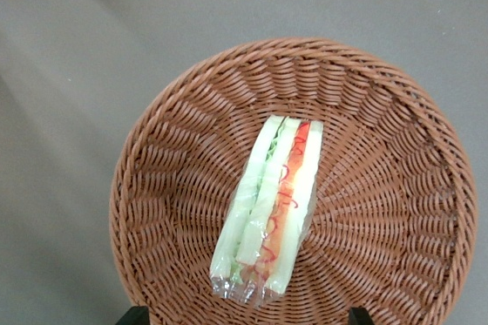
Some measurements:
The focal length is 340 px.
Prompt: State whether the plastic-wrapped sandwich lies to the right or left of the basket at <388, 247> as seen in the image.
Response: left

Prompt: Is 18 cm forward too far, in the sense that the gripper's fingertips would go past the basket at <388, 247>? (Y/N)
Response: Y

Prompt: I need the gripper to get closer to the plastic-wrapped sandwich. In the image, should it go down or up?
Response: up

